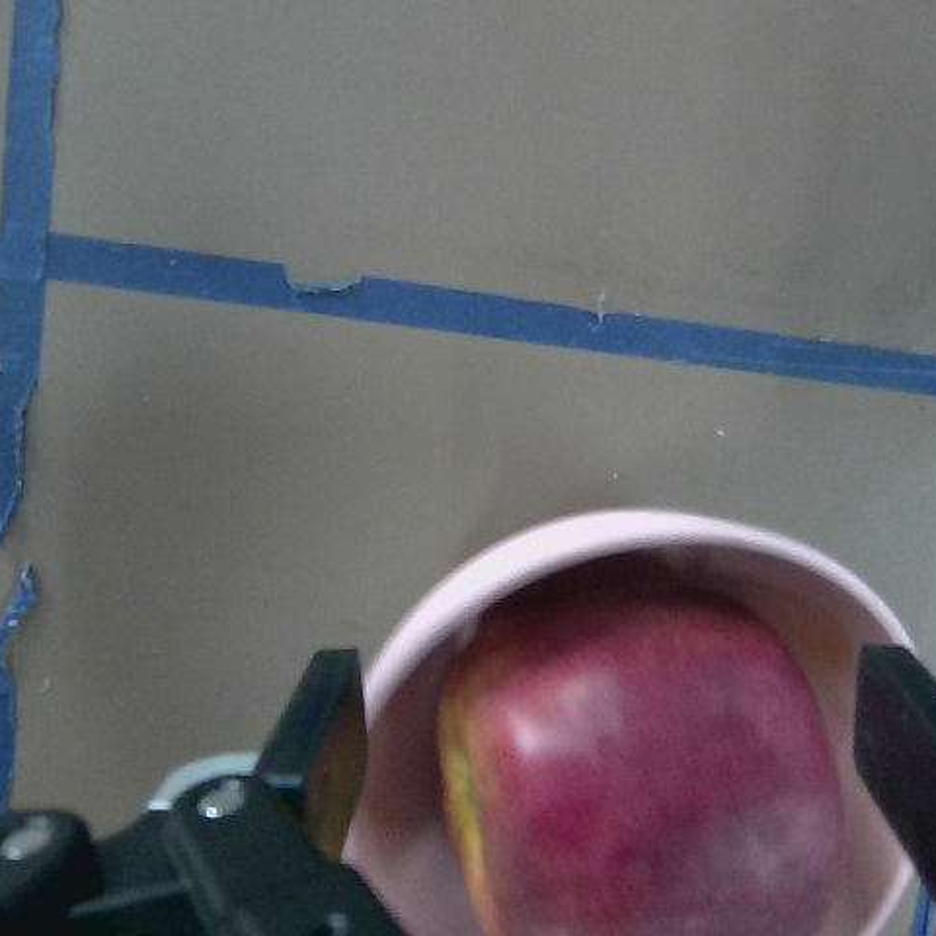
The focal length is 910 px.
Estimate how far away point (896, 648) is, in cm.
14.6
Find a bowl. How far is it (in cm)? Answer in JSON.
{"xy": [806, 595], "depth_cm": 21.2}
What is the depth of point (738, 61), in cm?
20.8
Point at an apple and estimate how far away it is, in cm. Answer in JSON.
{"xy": [636, 761], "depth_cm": 15.9}
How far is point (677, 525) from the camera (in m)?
0.200
